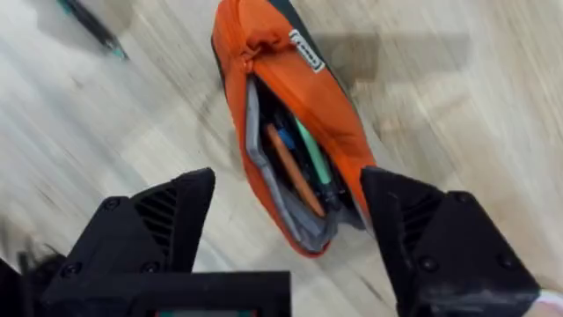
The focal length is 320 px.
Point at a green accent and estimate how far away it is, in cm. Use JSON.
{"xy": [319, 164], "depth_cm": 29.3}
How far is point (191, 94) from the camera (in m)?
0.311
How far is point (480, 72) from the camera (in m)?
0.293
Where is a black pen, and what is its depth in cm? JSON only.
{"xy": [94, 27], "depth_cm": 28.7}
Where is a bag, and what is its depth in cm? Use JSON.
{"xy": [305, 153], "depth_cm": 29.3}
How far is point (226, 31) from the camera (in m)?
0.215
